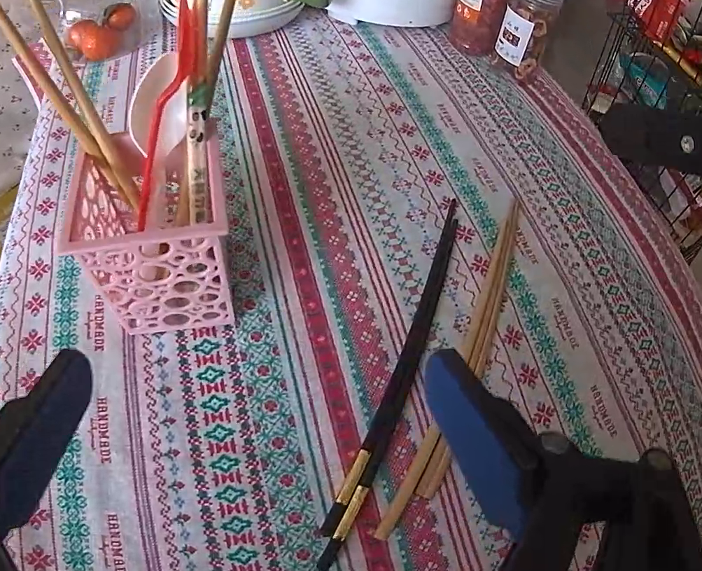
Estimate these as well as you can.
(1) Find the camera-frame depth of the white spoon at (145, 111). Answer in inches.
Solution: 6.6 in.
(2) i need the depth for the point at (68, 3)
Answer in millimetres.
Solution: 293 mm.
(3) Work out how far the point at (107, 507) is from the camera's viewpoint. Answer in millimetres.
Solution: 185 mm.
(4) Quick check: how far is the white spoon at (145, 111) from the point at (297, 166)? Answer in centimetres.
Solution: 16.3 cm.
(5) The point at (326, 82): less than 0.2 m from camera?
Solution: No.
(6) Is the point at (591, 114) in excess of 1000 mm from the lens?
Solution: No.
